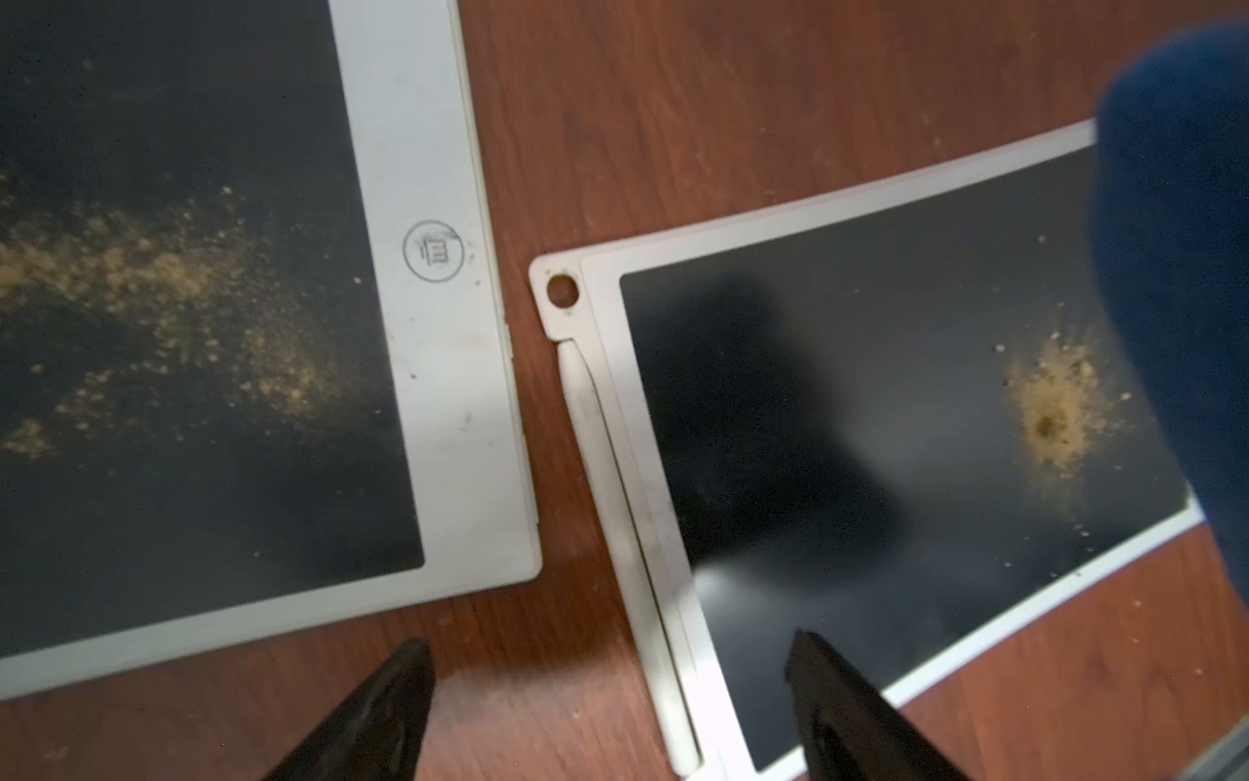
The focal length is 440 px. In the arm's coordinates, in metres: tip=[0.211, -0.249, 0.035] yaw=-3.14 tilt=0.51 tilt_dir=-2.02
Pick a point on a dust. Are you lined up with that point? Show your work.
Dust: at (1061, 405)
Where the gripper would land: (593, 601)
Gap right in the image ≈ 0.169 m
Gap up in the image ≈ 0.049 m
Image right, in the arm's axes = (cos(yaw), sin(yaw)) = (cos(-3.14), sin(-3.14)) = (-1.000, -0.002)
Image up, in the arm's axes = (-sin(yaw), cos(yaw)) = (0.002, -1.000)
Move = gap right · image right + gap up · image up = 0.169 · (-1.000, -0.002) + 0.049 · (0.002, -1.000) = (-0.169, -0.049) m
Goal = tip + move = (0.211, -0.249) + (-0.169, -0.049) = (0.042, -0.298) m
Distance to move = √((-0.169)² + (-0.049)²) = 0.176 m
Lined up (within 0.02 m)? 0.176 ≥ 0.02, so no
